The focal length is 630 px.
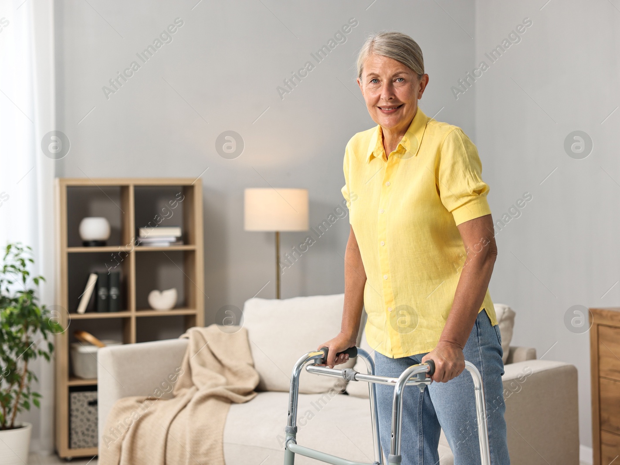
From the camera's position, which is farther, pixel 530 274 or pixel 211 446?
pixel 530 274

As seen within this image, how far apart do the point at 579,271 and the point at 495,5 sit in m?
1.91

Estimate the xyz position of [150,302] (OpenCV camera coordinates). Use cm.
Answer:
(-91, 40, 360)

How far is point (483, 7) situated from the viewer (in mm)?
4315

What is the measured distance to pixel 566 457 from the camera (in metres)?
2.44

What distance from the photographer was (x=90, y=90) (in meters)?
3.75

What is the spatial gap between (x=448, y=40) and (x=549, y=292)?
1923 mm

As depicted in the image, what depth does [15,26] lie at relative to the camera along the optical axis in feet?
11.8

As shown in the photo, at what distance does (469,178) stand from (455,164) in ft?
0.12

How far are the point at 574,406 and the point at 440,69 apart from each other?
2657 millimetres

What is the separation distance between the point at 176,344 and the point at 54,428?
46.3 inches

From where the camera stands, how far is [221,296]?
13.0 ft

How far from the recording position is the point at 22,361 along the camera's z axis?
3.49 metres

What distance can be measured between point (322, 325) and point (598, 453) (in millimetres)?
1266

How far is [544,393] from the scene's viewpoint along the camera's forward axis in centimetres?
238

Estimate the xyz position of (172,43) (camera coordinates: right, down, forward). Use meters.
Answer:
(-0.85, -1.17, 3.90)

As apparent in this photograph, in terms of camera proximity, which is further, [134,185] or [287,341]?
[134,185]

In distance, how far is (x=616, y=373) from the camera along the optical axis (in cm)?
244

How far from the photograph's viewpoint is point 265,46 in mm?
4070

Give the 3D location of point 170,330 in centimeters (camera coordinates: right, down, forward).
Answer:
(-86, 60, 386)

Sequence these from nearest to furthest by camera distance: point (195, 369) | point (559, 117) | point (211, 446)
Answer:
1. point (211, 446)
2. point (195, 369)
3. point (559, 117)

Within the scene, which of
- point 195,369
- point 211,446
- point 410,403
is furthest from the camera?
point 195,369

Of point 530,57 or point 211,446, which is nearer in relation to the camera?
point 211,446
